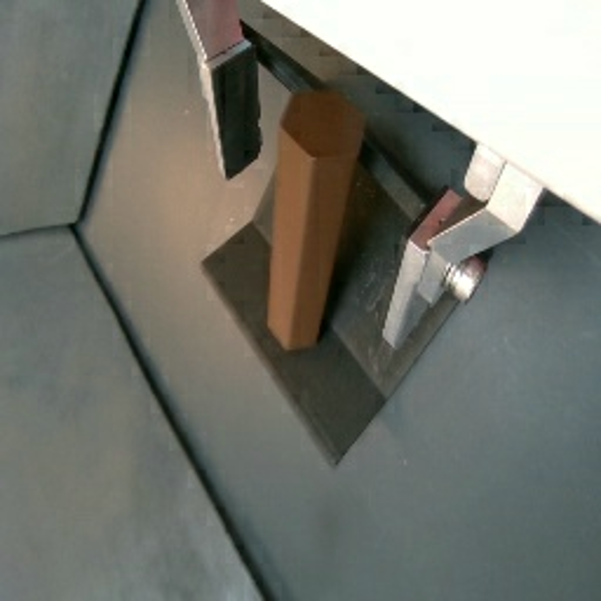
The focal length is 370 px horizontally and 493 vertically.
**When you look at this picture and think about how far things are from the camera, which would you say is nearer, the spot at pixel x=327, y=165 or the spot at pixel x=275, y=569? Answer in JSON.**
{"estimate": "spot at pixel x=327, y=165"}

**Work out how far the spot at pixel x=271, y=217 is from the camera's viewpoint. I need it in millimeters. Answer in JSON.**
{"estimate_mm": 231}

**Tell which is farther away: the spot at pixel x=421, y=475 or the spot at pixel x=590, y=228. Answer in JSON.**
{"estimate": "spot at pixel x=421, y=475"}

